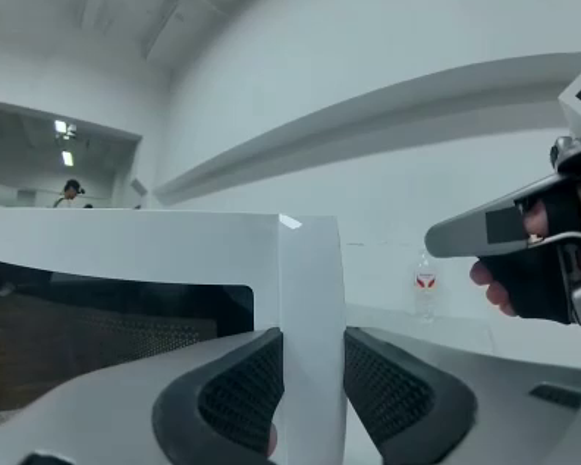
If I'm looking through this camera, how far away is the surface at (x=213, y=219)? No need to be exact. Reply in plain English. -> The camera is separated from the surface at (x=213, y=219) by 0.1 m.
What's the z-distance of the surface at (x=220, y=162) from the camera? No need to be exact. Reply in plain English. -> The distance from the camera to the surface at (x=220, y=162) is 1.3 m.
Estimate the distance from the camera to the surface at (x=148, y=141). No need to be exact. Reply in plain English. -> Measured from the camera, the surface at (x=148, y=141) is 2.2 m away.
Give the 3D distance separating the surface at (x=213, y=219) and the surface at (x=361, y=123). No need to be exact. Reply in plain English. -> The surface at (x=213, y=219) and the surface at (x=361, y=123) are 0.9 m apart.
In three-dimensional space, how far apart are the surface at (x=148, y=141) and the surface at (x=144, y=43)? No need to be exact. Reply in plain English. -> As the crow flies, the surface at (x=148, y=141) to the surface at (x=144, y=43) is 1.3 m.
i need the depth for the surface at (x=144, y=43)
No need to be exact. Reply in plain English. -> The scene depth at the surface at (x=144, y=43) is 1.9 m.
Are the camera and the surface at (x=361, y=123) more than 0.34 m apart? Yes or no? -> Yes
